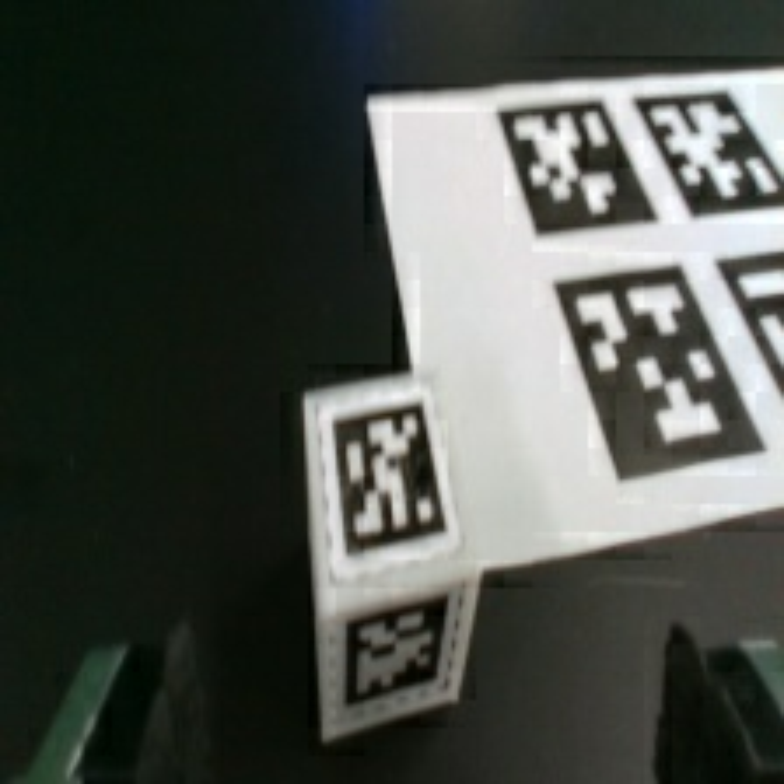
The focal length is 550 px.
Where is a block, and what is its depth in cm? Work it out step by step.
Pixel: (397, 568)
Endpoints: (311, 561), (472, 551)
Apparent size = √((472 - 311)² + (561 - 551)²) = 161 px
Actual size ≈ 3.0 cm
Distance from the camera = focal length × actual size / apparent size = 550 × 3.0 / 161 = 10.2 cm
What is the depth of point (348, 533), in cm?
10.4
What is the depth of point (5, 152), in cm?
19.5
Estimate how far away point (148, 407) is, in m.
0.152
